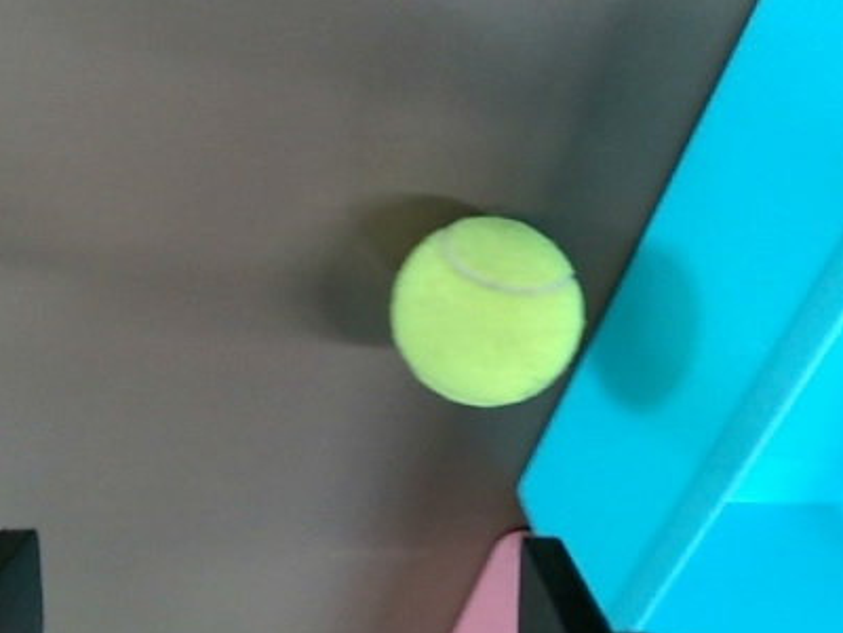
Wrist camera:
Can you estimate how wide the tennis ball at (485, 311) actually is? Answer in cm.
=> 6.9
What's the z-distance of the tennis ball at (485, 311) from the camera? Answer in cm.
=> 27.7
